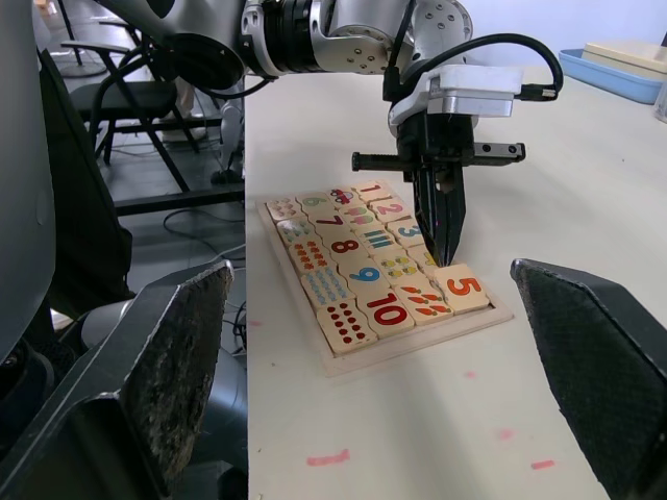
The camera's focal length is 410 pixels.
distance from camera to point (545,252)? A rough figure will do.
0.31 m
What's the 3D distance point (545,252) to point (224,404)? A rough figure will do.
0.35 m
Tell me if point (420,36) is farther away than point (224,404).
nope
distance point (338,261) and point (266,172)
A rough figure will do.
0.17 m
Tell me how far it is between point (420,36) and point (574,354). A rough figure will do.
0.27 m
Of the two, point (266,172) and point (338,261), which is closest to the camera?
point (338,261)
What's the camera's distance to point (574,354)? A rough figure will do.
0.08 m
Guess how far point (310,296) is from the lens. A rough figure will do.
0.27 m
